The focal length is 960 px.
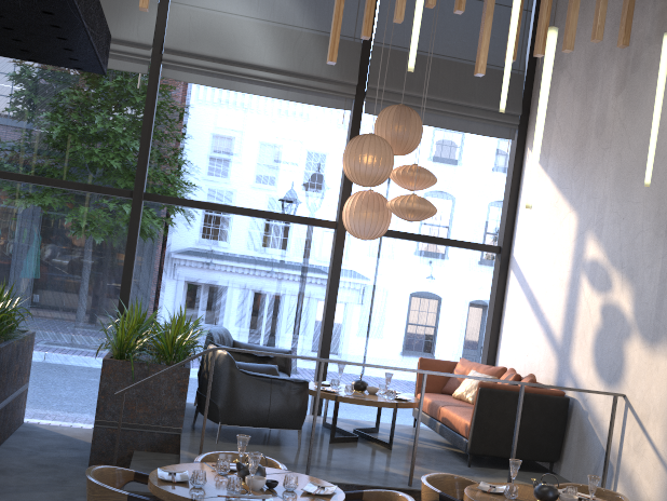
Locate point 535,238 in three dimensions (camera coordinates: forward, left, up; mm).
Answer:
(9594, -2051, 127)

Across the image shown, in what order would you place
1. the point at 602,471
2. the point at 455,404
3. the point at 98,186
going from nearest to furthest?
the point at 602,471
the point at 455,404
the point at 98,186

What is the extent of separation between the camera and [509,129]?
1035cm

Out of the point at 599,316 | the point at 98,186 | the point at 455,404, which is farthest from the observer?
the point at 98,186

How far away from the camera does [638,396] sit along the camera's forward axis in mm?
6948

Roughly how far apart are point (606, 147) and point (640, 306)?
67.1 inches

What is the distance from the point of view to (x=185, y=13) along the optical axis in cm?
982

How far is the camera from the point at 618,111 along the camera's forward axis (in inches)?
317

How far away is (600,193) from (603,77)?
3.64 feet

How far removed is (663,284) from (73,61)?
5752 mm

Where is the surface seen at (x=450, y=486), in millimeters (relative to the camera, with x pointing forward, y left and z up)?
(6433, -799, -1612)

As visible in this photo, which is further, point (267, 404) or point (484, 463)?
point (484, 463)

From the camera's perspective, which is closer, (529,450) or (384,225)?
(529,450)

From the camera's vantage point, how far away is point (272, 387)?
7.78 m

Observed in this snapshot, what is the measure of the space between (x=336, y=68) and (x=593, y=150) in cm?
292

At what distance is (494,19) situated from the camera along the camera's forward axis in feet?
33.9

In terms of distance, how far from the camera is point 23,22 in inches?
64.5

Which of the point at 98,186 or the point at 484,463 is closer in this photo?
the point at 484,463

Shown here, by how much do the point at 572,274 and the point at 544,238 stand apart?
2.96 feet

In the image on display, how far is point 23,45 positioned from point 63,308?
27.2 ft

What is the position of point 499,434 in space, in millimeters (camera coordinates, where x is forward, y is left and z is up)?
(7978, -1405, -1561)

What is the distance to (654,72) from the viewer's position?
24.6 ft

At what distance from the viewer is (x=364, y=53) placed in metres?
10.1
